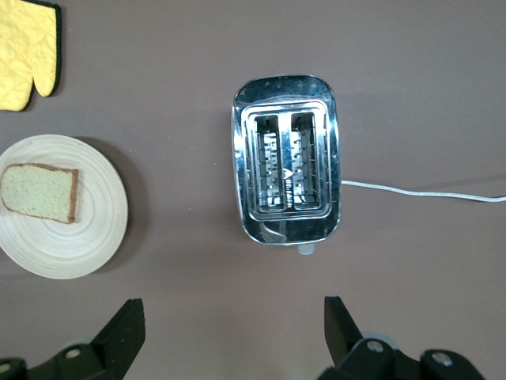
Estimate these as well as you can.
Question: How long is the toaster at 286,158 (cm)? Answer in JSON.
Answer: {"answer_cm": 24.4}

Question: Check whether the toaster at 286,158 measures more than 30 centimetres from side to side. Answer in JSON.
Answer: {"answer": false}

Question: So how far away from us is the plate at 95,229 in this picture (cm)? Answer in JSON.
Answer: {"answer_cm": 64.6}

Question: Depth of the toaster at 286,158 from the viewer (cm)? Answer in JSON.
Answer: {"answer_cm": 44.7}

